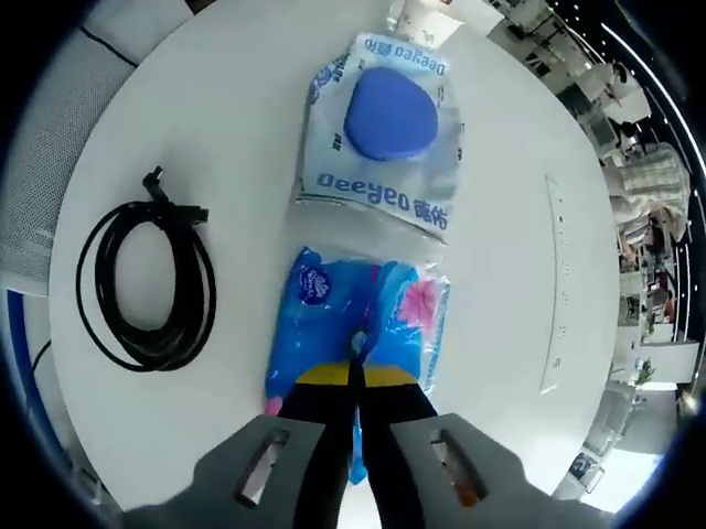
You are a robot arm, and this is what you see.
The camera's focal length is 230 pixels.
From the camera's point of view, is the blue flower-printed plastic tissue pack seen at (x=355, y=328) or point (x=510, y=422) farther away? point (x=510, y=422)
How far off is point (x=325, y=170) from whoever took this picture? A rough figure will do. 13 centimeters
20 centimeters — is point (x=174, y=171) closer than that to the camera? yep
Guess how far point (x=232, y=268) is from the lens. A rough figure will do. 12 centimeters
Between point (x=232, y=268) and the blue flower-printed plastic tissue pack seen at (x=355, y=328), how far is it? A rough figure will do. 8 centimeters
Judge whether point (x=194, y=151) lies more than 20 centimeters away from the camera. nope
